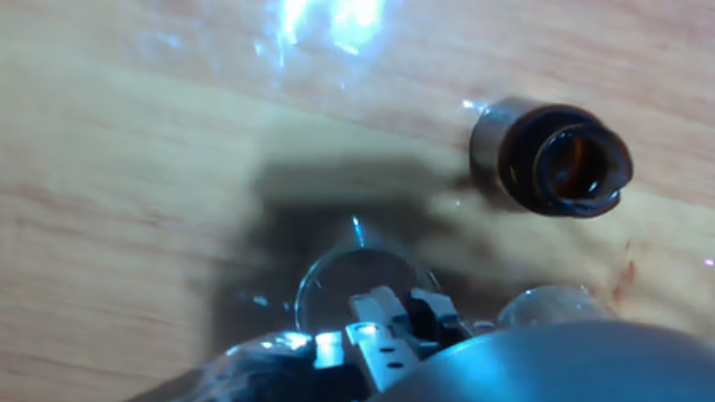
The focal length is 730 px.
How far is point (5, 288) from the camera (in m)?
0.452
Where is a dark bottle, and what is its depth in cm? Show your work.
Location: (550, 159)
Opposite edges: (543, 214), (559, 104)
Apparent span = sqrt((559 - 543)^2 + (214 - 104)^2) = 111 px
Real span ≈ 5.3 cm
Distance from the camera = focal length * real span / apparent span = 730 * 5.3 / 111 = 34.9 cm
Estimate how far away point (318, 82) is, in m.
0.427
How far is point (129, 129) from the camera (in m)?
0.436
